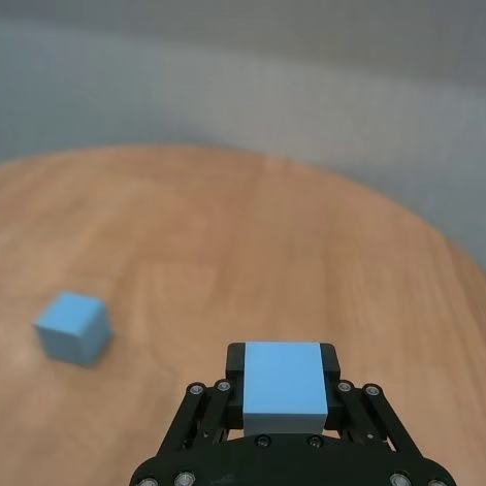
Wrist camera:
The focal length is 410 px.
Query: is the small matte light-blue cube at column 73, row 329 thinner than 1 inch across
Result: no
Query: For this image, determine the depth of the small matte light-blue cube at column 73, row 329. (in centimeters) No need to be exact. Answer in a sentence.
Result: From the viewpoint of this photo, the small matte light-blue cube at column 73, row 329 is 24 centimeters away.
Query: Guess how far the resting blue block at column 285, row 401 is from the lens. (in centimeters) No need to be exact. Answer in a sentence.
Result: Seen from the camera, the resting blue block at column 285, row 401 lies at a depth of 13 centimeters.
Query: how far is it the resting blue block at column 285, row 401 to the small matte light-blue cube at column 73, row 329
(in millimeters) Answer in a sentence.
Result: As the crow flies, the resting blue block at column 285, row 401 to the small matte light-blue cube at column 73, row 329 is 155 millimeters.
